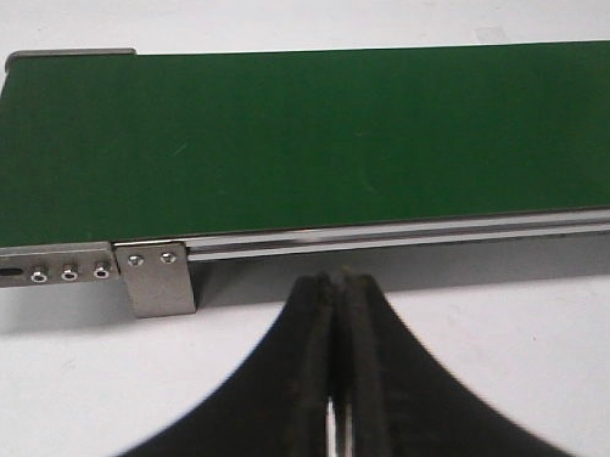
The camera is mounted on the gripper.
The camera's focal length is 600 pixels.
* **depth to the surface at (415, 119) (cm):** 36.4
* **depth to the surface at (149, 362) (cm):** 34.1
* **depth to the surface at (359, 96) (cm):** 37.6
